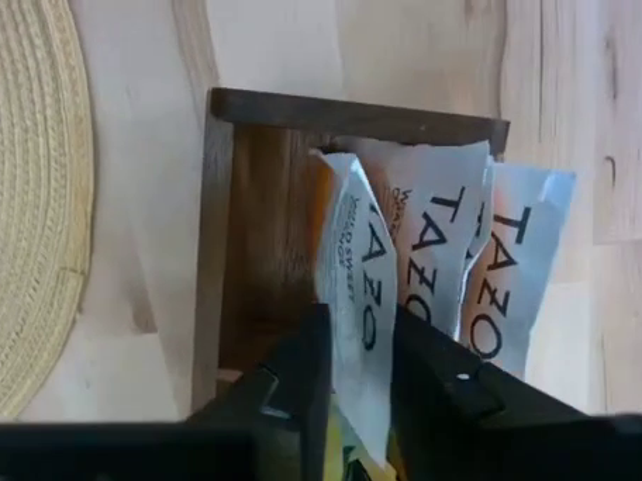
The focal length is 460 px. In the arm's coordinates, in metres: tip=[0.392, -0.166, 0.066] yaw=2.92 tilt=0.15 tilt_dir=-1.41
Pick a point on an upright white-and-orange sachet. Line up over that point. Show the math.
Upright white-and-orange sachet: at (356, 317)
Spot straight below the gripper: (363, 327)
Error right in the image ~ -0.002 m
Error up in the image ~ 0.004 m
Image right, in the arm's axes = (cos(yaw), sin(yaw)) = (cos(2.92), sin(2.92)) = (-0.976, 0.220)
Image up, in the arm's axes = (-sin(yaw), cos(yaw)) = (-0.220, -0.976)
Move = error right * image right + error up * image up = -0.002 * (-0.976, 0.220) + 0.004 * (-0.220, -0.976) = (0.001, -0.004) m
New position = tip + move = (0.392, -0.166) + (0.001, -0.004) = (0.393, -0.170) m
Length of the move = sqrt(0.001**2 + (-0.004)**2) = 0.004 m
Lined up already (within 0.02 m)? 0.004 < 0.02, so yes
